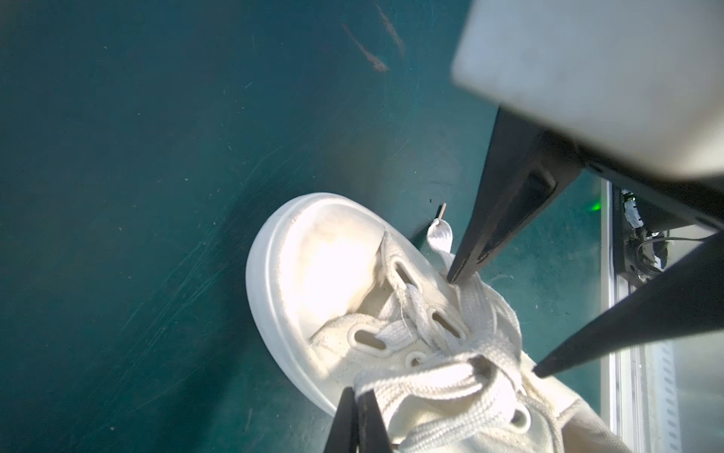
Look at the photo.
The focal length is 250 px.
Which one is less deep in the scene, pixel (286, 57) or pixel (520, 299)? Answer in a sentence. Answer: Pretty sure it's pixel (286, 57).
Which one is less deep in the scene, pixel (436, 139) or pixel (190, 73)? Answer in a sentence. Answer: Pretty sure it's pixel (190, 73).
Which one is less deep in the scene, pixel (573, 232) or pixel (314, 264)? Answer in a sentence. Answer: Pretty sure it's pixel (314, 264).
Depth to pixel (66, 84), please. Tell me briefly. Answer: Looks like 13.5 centimetres.
Q: distance between pixel (190, 73) and pixel (314, 264)? Tell me briefly. Answer: 14.5 centimetres
